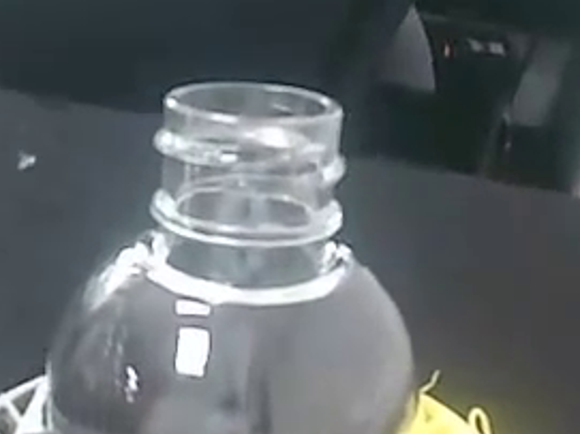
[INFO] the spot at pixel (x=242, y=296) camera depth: 10.3 centimeters
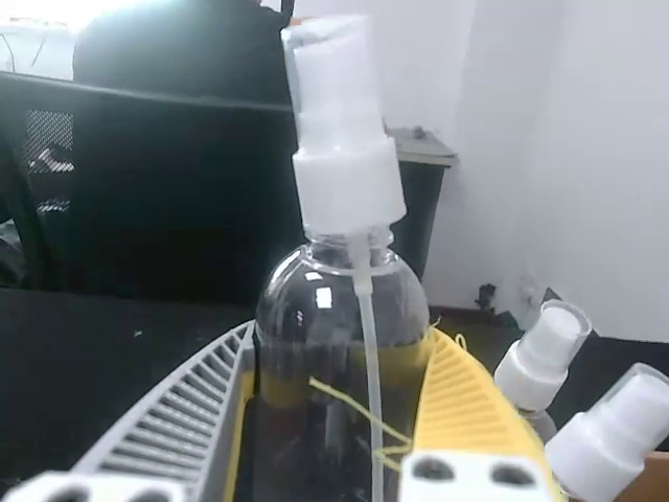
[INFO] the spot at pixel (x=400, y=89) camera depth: 195.7 centimeters
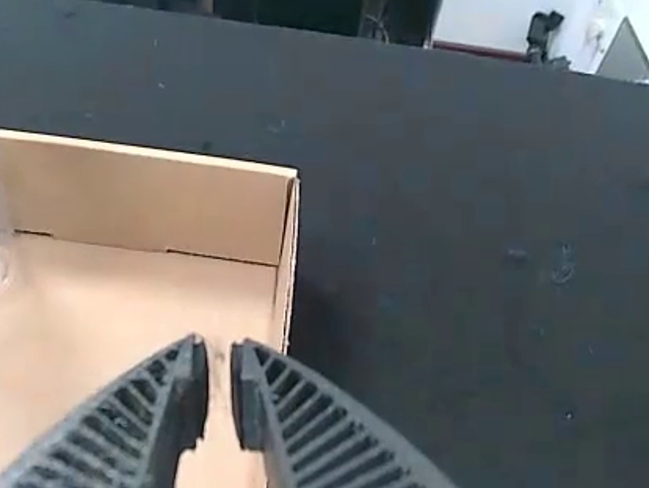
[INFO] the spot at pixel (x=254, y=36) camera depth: 43.0 centimeters
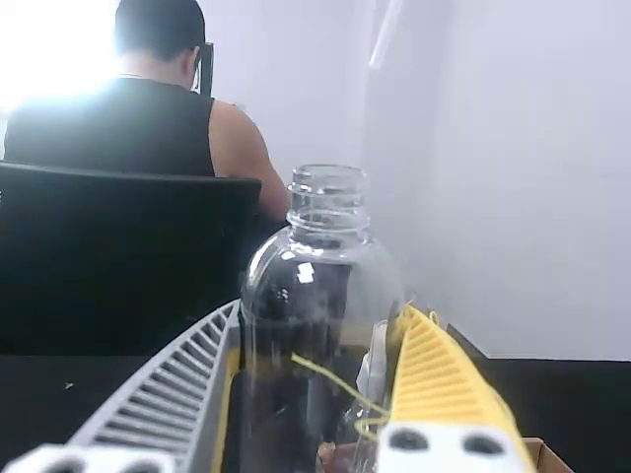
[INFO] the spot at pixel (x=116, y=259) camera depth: 65.3 centimeters
